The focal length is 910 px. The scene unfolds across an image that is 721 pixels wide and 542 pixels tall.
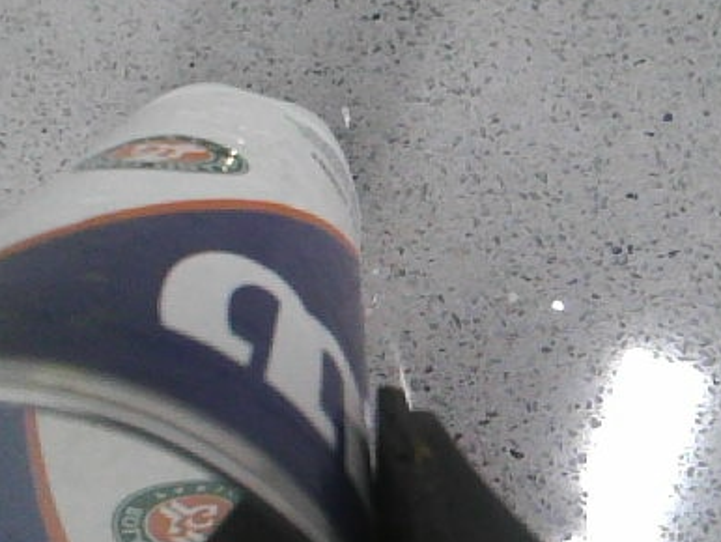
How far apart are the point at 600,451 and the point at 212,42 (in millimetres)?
179

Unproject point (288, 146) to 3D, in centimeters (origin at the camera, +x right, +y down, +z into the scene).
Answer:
(-1.6, -2.8, 20.6)

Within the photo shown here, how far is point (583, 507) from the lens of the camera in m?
0.269

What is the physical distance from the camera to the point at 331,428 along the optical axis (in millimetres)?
114

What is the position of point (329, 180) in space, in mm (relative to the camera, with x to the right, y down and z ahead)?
(-7, -22, 219)

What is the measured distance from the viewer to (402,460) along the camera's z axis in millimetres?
105

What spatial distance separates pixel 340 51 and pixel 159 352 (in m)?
0.211

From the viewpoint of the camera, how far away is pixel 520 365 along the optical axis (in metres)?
0.277

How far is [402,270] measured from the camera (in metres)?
0.285

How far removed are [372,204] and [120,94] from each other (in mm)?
93

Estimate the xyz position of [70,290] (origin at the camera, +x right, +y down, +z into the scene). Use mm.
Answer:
(-35, 2, 111)

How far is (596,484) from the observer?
0.886 feet

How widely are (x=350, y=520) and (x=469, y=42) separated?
0.217 m

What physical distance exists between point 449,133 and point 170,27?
10.0 centimetres

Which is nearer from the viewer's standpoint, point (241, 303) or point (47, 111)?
point (241, 303)

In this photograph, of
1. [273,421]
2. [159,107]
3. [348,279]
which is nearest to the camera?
[273,421]

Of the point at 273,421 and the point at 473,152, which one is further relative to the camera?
the point at 473,152

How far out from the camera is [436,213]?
287 millimetres

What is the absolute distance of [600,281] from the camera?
27.8 centimetres

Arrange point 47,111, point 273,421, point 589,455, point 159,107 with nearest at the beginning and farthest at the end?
1. point 273,421
2. point 159,107
3. point 589,455
4. point 47,111

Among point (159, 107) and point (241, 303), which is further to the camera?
point (159, 107)

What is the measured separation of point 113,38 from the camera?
30.7cm

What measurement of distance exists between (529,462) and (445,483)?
183 mm
